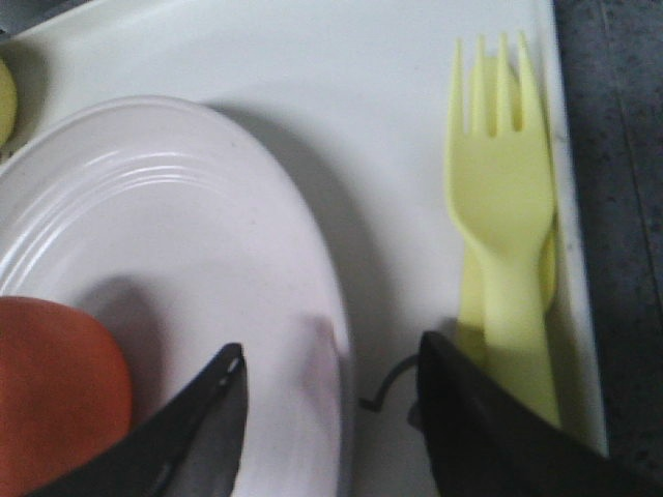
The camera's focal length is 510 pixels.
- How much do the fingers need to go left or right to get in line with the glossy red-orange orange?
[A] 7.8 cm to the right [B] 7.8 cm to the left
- [B]
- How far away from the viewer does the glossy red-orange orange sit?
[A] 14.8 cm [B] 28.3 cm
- [A]
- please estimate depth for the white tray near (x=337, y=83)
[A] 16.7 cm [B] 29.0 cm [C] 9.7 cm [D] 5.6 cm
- [A]
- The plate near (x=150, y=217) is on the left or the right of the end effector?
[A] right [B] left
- [B]
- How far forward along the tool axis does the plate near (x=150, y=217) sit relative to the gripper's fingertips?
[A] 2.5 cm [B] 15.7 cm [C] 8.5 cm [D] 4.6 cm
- [C]
